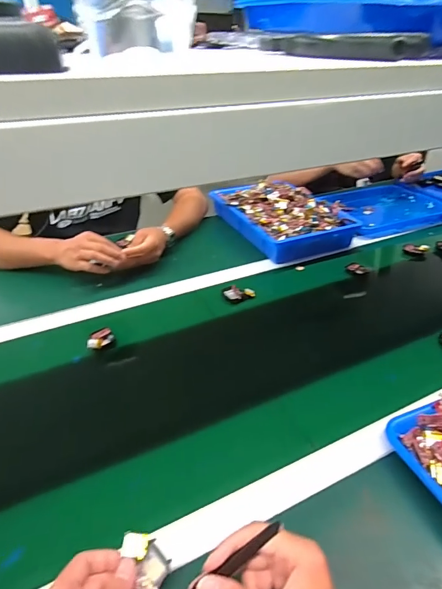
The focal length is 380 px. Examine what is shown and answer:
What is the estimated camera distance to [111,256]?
28.95 inches

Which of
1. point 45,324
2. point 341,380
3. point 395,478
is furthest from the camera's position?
point 45,324

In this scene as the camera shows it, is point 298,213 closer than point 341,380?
No

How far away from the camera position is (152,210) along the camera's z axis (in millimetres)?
1104

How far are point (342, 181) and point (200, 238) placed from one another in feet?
2.594

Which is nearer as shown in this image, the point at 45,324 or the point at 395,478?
the point at 395,478

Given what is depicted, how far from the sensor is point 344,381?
0.597 metres

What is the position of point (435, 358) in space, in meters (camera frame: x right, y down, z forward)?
(0.356, 0.107, 0.625)

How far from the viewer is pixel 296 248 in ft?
2.690

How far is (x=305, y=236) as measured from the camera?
82.1 cm

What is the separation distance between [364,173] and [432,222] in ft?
0.743

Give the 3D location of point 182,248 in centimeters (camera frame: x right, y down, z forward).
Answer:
(-9.5, -11.3, 92.9)

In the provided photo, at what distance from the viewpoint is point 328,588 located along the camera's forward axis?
11.41 inches

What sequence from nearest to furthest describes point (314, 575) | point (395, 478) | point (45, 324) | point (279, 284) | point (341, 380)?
point (314, 575) → point (395, 478) → point (341, 380) → point (45, 324) → point (279, 284)

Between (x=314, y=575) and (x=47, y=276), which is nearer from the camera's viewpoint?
(x=314, y=575)

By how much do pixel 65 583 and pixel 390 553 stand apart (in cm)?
30.7

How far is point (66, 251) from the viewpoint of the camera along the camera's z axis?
763mm

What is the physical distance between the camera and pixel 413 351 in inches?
24.98

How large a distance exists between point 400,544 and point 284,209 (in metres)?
0.735

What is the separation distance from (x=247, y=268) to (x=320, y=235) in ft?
0.586

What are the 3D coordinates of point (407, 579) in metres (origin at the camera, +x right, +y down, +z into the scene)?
(0.180, 0.275, 0.364)

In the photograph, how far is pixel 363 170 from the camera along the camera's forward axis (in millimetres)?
1044

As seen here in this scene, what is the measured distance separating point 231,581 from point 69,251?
628 millimetres
